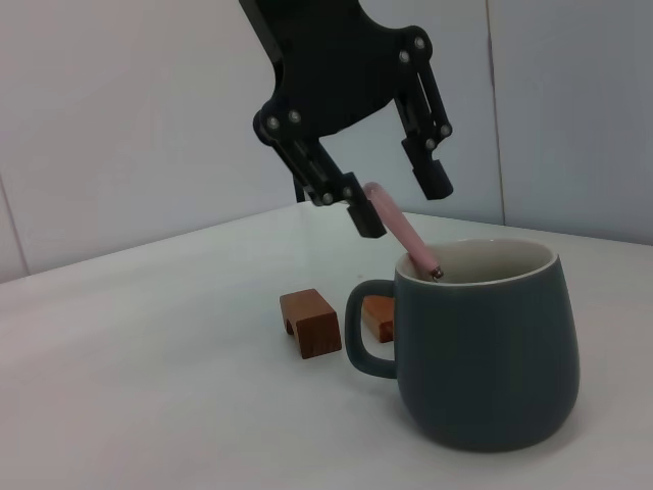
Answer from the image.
* **the cup physical width (centimeters):** 12.3
* **nearer to lens (the pink spoon / the wooden block at pixel (309, 316)):** pink spoon
* **depth at the cup (centimeters):** 28.6
* **3D dist the cup at pixel (486, 372) to the pink spoon at pixel (391, 214) (centimeters):** 9.2
